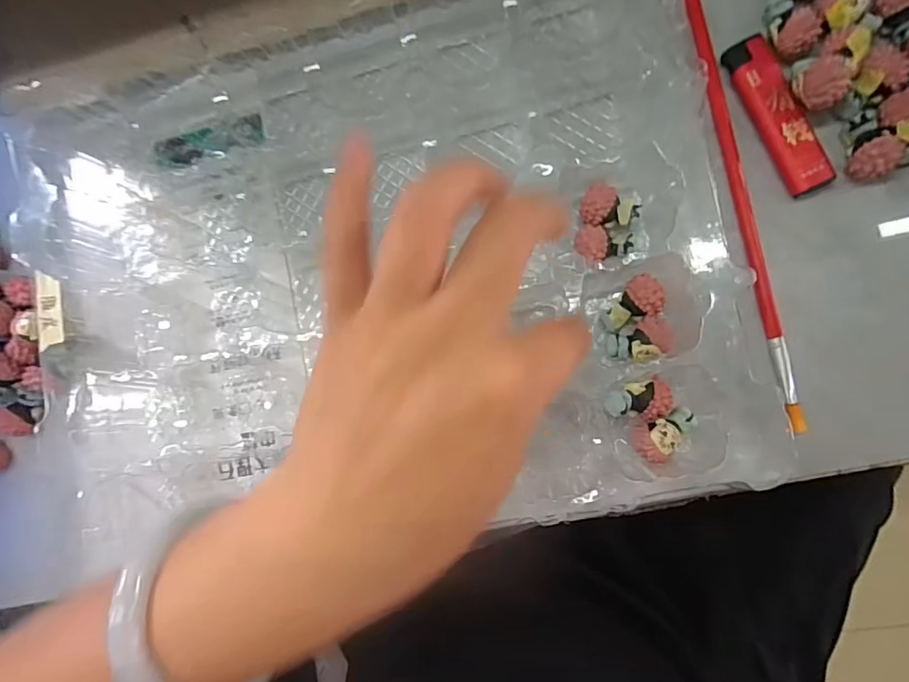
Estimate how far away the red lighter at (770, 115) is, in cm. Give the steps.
Edges: (737, 42), (815, 191)
Physical size ≈ 7.9 cm
Size in the image = sqrt((815 - 737)^2 + (191 - 42)^2) = 168 px
Focal length ≈ 510 px
Depth = focal length * physical size / size in the image = 510 * 7.9 / 168 = 24.0 cm
